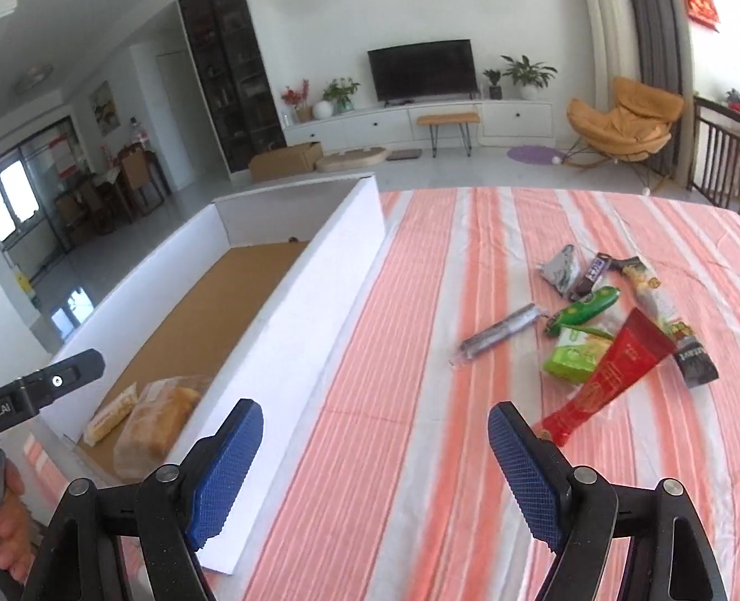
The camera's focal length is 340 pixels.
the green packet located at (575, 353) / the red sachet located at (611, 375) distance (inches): 2
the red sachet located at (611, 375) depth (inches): 7
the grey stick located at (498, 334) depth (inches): 12
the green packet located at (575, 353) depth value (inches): 9
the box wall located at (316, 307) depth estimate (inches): 12
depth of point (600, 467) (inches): 7
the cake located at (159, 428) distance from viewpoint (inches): 9
